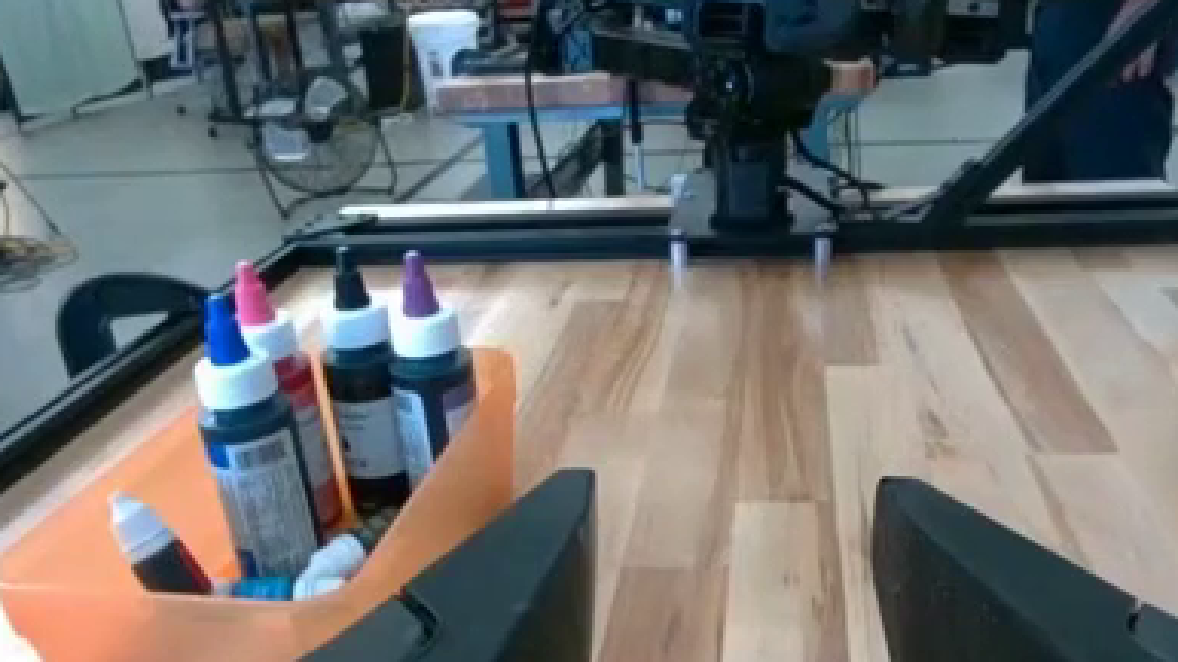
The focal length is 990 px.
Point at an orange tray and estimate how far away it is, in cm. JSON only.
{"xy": [144, 651], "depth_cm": 30.1}
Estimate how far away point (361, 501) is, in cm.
43.8
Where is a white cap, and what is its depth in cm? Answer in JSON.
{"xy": [233, 385], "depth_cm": 36.6}
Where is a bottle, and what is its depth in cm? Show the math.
Location: (251, 446)
Edge pixels: (205, 450), (293, 424)
Size in pixels = √((293 − 205)² + (450 − 424)²) = 92 px
True size ≈ 3.3 cm
Distance = focal length × true size / size in pixels = 990 × 3.3 / 92 = 35.5 cm
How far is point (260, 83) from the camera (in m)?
4.36
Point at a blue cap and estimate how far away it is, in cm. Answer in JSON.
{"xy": [218, 315], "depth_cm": 36.4}
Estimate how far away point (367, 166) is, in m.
4.02
